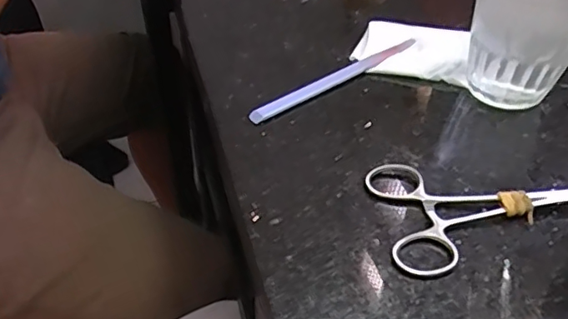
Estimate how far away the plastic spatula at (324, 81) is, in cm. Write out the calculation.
Edge pixels: (250, 119), (416, 40)
Physical size ≈ 12.1 cm
Size in the image = √((416 - 250)² + (119 - 40)²) = 184 px
Focal length ≈ 530 px
Distance = focal length × physical size / size in the image = 530 × 12.1 / 184 = 34.9 cm
